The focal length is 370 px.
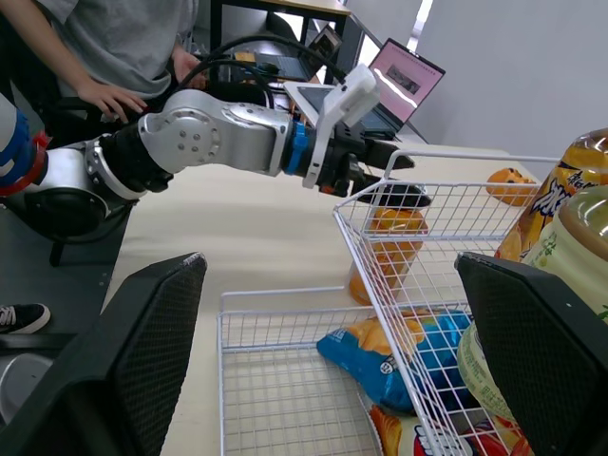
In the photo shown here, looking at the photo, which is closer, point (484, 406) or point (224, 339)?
point (484, 406)

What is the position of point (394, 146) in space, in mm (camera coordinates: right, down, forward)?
(90, -84, 371)

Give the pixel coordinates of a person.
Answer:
[114, 47]

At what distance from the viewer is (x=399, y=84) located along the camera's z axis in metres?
1.19

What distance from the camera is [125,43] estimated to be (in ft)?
3.39

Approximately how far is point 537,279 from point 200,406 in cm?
32.1

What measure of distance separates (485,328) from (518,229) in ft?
0.72

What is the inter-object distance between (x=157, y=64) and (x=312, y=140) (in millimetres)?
978

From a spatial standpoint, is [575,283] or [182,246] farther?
[182,246]

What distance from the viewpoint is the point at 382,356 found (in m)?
0.29

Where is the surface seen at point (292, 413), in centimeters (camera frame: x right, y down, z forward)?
(-1.1, 16.6, 33.5)

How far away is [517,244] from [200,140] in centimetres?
27.0

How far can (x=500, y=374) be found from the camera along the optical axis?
0.274 ft

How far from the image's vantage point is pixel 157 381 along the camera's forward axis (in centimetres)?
6.9

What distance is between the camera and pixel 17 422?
51 mm

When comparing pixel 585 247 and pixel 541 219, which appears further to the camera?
pixel 541 219

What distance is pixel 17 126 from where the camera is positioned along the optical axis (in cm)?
29.8

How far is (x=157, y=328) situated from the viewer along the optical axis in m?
0.07
